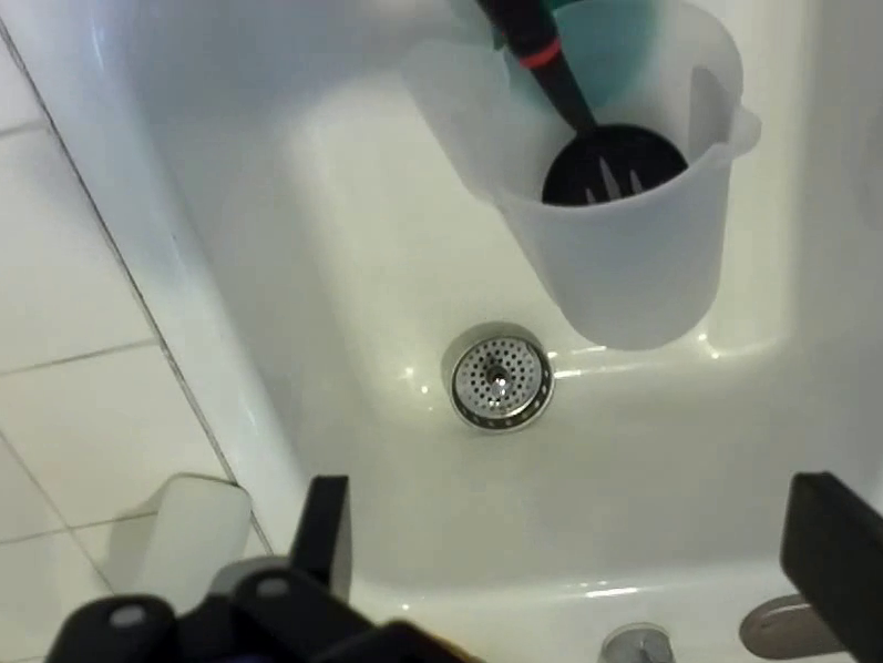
Q: Looking at the drain at (501,373), how wide is it? Report lengths in cm. Roughly is fine.
A: 8 cm
